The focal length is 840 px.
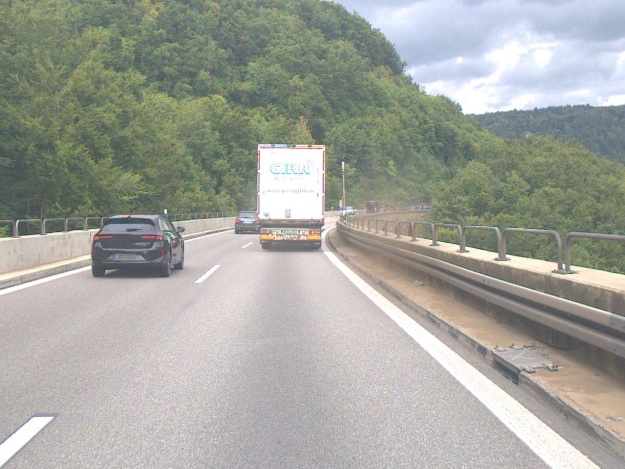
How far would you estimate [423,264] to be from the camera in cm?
1575

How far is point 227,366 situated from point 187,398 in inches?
50.3

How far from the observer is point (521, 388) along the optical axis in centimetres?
735

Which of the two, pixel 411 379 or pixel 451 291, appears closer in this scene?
pixel 411 379

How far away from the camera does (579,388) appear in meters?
6.70

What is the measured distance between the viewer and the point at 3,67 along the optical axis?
143 feet

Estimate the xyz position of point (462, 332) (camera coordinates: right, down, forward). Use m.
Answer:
(1.79, 1.12, 10.16)

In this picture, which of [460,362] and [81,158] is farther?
[81,158]

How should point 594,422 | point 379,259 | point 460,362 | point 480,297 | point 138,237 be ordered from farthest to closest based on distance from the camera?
1. point 379,259
2. point 138,237
3. point 480,297
4. point 460,362
5. point 594,422

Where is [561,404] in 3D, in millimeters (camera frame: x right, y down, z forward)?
(1930, 1259, 6648)

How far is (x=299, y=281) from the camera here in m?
18.3

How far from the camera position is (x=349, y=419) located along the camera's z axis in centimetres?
617

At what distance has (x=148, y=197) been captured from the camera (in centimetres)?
5256

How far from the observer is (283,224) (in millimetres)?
34722

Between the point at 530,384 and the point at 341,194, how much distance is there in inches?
2125

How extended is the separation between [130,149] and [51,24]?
8366 millimetres

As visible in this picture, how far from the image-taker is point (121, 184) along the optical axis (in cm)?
4193

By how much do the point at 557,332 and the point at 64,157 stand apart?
1321 inches

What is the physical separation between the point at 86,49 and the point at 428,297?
4139cm

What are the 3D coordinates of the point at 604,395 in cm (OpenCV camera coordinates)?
(220, 115, 644)

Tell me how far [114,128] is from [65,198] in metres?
11.4

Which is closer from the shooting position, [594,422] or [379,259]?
[594,422]

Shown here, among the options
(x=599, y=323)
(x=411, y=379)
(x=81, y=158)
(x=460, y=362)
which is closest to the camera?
(x=599, y=323)
